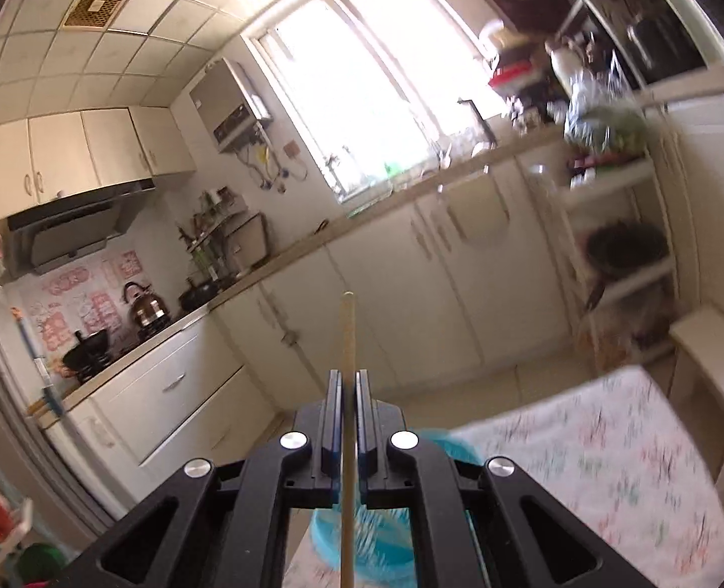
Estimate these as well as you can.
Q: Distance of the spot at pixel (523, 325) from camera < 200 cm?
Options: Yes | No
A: Yes
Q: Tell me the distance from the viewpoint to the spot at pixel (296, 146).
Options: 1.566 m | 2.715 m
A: 1.566 m
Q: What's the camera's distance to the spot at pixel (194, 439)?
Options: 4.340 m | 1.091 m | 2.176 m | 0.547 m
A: 1.091 m
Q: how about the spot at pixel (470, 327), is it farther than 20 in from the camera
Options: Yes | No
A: Yes
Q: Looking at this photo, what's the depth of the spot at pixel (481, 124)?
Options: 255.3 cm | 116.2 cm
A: 116.2 cm
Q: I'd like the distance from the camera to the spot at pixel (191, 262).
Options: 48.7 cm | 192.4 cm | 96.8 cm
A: 192.4 cm
